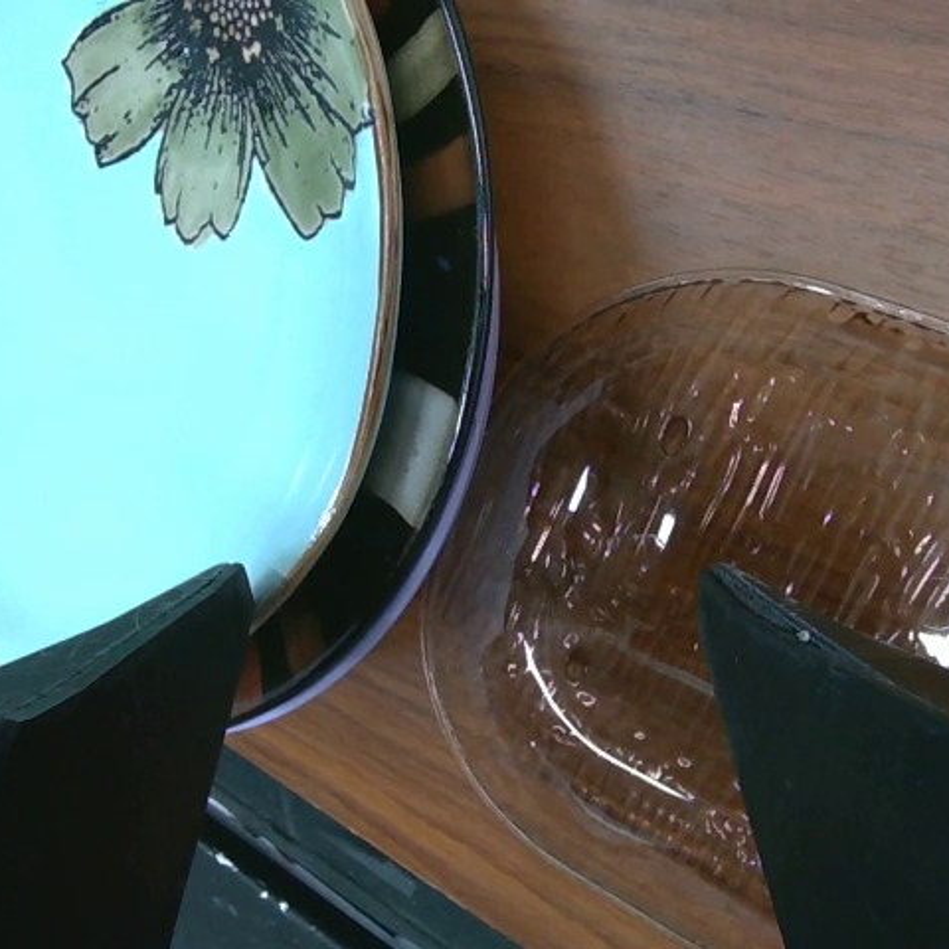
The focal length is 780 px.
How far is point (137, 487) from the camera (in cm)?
18.0
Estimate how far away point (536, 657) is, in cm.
19.9
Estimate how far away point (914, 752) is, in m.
0.075
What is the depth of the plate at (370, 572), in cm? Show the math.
True span ≈ 12.1 cm
Opposite edges: (338, 676), (464, 42)
Apparent span = √((464 - 338)² + (676 - 42)²) = 646 px
Depth = focal length × true span / apparent span = 780 × 12.1 / 646 = 14.6 cm
